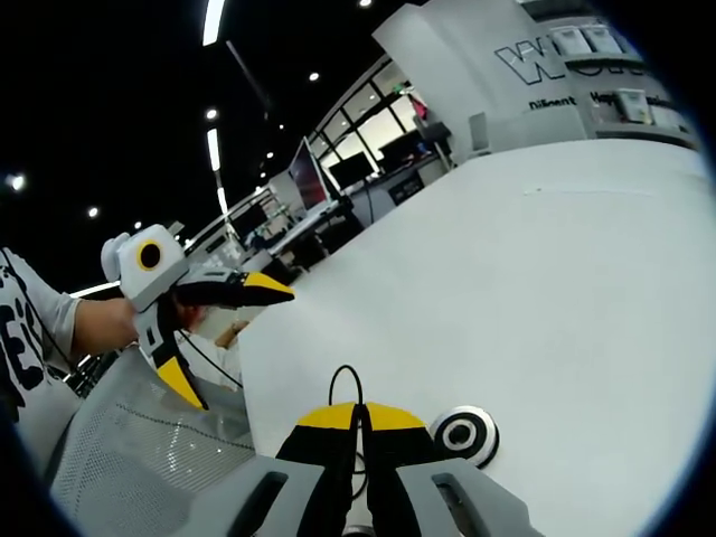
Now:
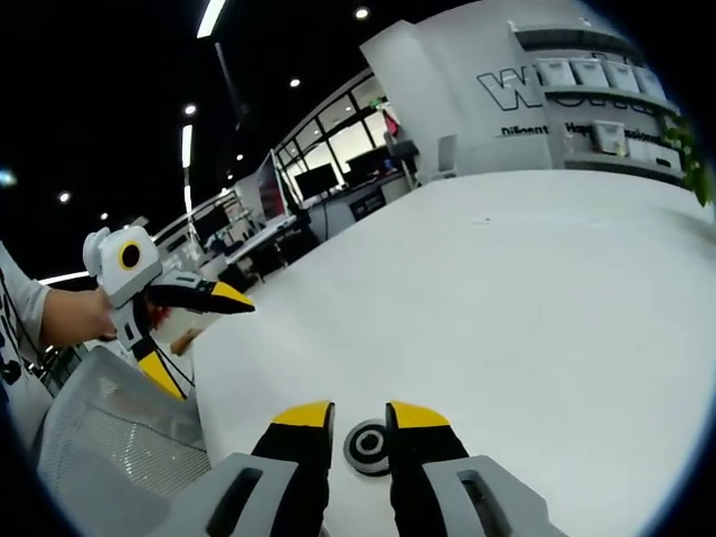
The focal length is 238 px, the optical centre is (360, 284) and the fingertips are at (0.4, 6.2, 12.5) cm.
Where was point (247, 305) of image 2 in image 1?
[286, 294]
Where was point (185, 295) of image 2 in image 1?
[215, 291]
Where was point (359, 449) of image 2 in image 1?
[447, 443]
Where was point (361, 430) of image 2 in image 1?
[447, 420]
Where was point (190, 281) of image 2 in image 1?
[220, 275]
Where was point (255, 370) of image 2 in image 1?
[303, 362]
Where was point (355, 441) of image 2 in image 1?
[441, 433]
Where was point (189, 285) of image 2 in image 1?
[219, 279]
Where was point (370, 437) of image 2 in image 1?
[460, 429]
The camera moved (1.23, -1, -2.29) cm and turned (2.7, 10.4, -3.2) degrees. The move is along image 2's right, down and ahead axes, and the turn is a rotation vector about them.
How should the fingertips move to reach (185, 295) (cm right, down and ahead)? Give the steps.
Match in image 1: (215, 291)
Lens distortion: too large to triangulate
Depth ~ 19.2 cm
Right of the camera ~ -17.7 cm
Down from the camera ~ 1.2 cm
From the fingertips = (right, down, depth) - fingertips = (-17.7, 1.2, 19.2) - (0.4, 6.2, 12.5) = (-18.1, -5.0, 6.7) cm
Is that point where the fingertips would close? no
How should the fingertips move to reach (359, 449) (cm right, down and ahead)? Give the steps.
Match in image 1: (447, 443)
Lens distortion: too large to triangulate
Depth ~ 13.3 cm
Right of the camera ~ -0.1 cm
Down from the camera ~ 11.2 cm
From the fingertips = (right, down, depth) - fingertips = (-0.1, 11.2, 13.3) - (0.4, 6.2, 12.5) = (-0.5, 5.0, 0.8) cm
Is that point where the fingertips would close? no
